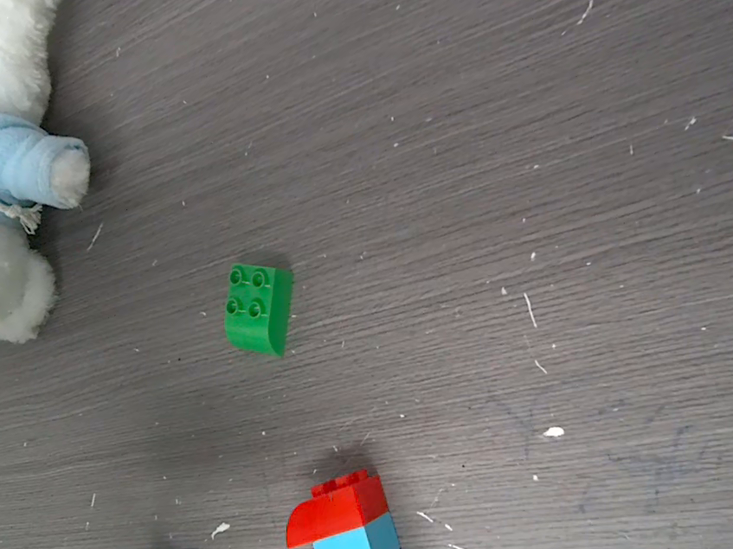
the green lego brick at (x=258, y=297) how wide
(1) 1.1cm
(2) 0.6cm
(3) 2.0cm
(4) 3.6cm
(4) 3.6cm
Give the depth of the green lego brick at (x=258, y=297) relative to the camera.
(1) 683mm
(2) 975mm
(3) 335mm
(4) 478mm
(3) 335mm
